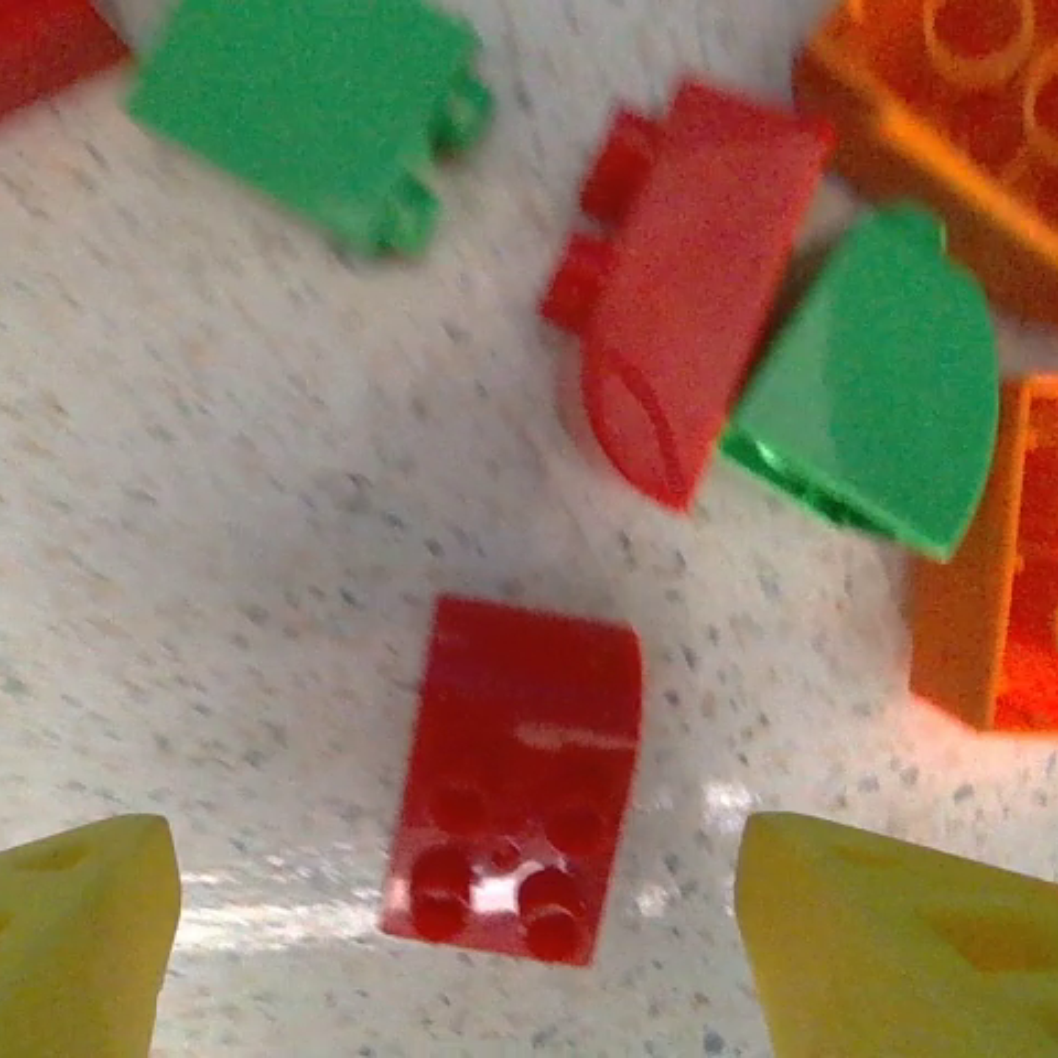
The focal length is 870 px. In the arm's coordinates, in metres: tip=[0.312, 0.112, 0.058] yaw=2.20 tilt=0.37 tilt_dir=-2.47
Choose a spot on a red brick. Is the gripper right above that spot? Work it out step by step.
Red brick: at (516, 776)
Spot straight below the gripper: (456, 768)
Gap right in the picture ≈ 0.008 m
Gap up in the picture ≈ -0.001 m
Picture right, in the arm's axes = (cos(yaw), sin(yaw)) = (cos(2.20), sin(2.20)) = (-0.589, 0.808)
Picture up, in the arm's axes = (-sin(yaw), cos(yaw)) = (-0.808, -0.589)
Move = gap right * picture right + gap up * picture up = 0.008 * (-0.589, 0.808) + (-0.001) * (-0.808, -0.589) = (-0.004, 0.007) m
New position = tip + move = (0.312, 0.112) + (-0.004, 0.007) = (0.308, 0.119) m
Length of the move = sqrt((-0.004)^2 + 0.007^2) = 0.008 m
Lined up (within 0.02 m)? 0.008 < 0.02, so yes
